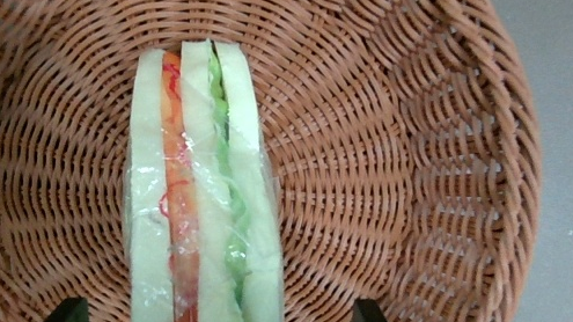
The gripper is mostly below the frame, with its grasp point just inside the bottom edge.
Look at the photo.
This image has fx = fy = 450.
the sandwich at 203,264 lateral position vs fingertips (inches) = 0.2 to the left
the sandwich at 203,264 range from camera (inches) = 5.5
